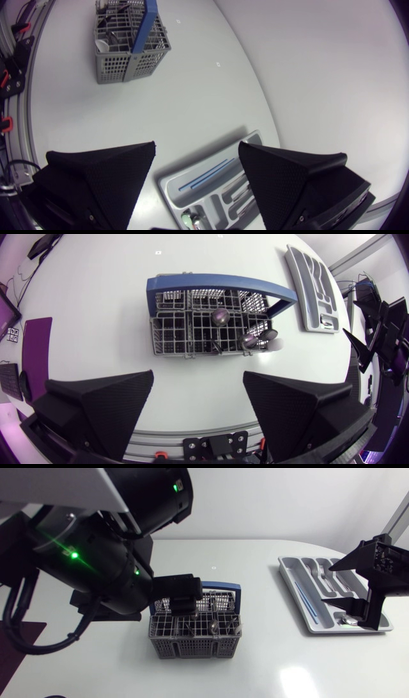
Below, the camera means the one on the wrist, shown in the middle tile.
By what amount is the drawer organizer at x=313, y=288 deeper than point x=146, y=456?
15.6 centimetres
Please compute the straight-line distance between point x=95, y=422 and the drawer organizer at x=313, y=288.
64.7 centimetres
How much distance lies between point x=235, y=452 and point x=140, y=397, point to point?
33.5 centimetres
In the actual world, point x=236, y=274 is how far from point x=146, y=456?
56.5 centimetres
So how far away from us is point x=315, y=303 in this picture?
40.4 centimetres
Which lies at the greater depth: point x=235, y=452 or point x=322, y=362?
point x=322, y=362
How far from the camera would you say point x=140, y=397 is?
8.5 centimetres
